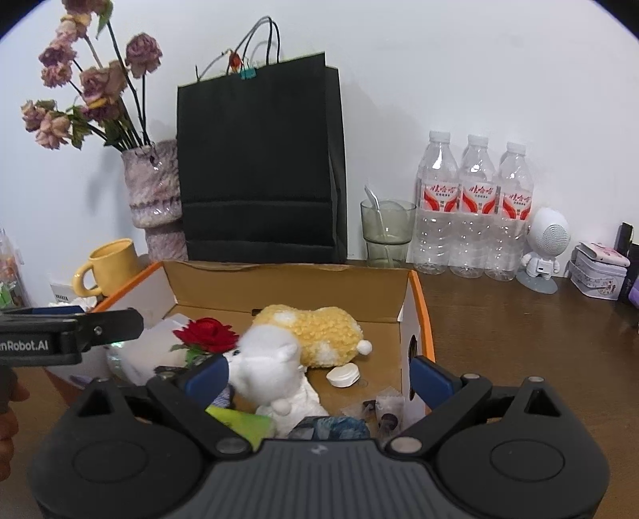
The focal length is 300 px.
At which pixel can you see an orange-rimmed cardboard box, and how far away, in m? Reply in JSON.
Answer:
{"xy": [288, 286], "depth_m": 0.349}

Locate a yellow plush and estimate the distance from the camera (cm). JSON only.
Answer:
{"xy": [316, 329], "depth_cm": 25.7}

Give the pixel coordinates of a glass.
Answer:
[387,232]

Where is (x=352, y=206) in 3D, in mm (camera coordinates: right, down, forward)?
(53, -137, 493)

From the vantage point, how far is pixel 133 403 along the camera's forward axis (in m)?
0.072

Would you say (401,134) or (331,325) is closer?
(331,325)

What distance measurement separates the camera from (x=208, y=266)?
0.358 meters

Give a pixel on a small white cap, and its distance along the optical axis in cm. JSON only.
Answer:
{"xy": [342, 375], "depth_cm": 26.0}

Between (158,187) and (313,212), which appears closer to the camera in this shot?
(313,212)

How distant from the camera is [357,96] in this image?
40.2 centimetres

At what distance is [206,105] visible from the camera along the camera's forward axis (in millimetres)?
361

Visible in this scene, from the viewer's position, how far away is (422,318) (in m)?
0.234

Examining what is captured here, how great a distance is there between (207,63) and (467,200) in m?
0.521

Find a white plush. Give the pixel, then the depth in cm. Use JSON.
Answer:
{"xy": [272, 365], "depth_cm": 19.9}

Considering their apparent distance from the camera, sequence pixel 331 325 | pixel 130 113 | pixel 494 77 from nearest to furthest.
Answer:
pixel 331 325
pixel 494 77
pixel 130 113

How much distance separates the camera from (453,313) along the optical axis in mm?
364

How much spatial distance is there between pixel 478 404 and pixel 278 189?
1.227 feet

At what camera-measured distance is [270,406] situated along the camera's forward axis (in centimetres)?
20.4

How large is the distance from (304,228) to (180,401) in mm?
353

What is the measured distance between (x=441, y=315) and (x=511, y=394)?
0.990 ft

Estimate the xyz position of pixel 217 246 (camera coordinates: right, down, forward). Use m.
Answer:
(-0.168, -0.066, 0.457)

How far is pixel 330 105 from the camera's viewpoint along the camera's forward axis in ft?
1.094
